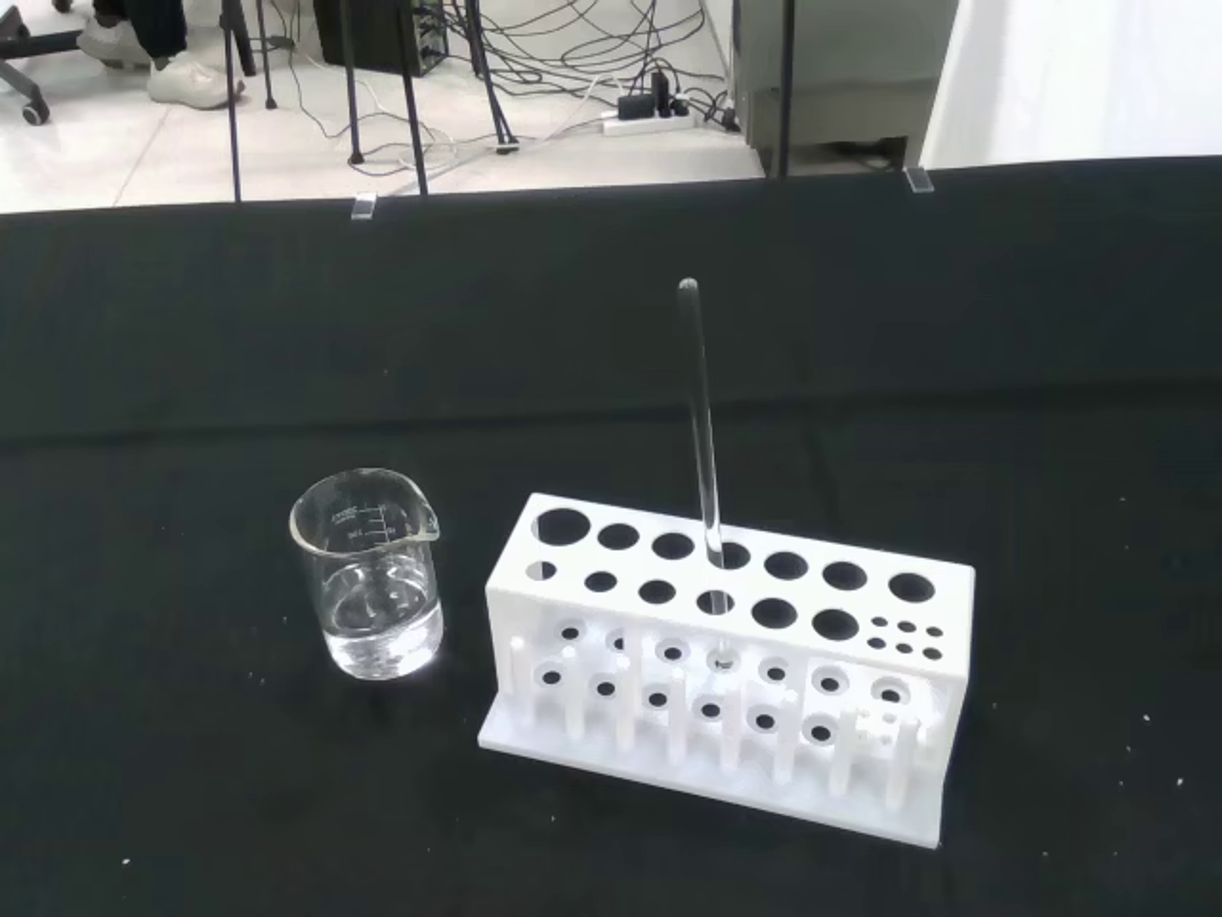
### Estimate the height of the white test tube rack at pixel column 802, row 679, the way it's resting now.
I'd say 8.9 centimetres.

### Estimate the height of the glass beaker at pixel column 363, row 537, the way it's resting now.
I'd say 9.8 centimetres.

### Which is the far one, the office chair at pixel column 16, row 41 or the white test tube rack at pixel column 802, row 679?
I'd go with the office chair.

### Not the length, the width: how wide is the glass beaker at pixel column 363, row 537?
roughly 6.2 centimetres

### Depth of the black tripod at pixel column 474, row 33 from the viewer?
The black tripod at pixel column 474, row 33 sits about 295.5 centimetres away.

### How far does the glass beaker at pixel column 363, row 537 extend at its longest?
11.5 centimetres.

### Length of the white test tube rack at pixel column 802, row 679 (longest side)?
Roughly 22.6 centimetres at its longest.

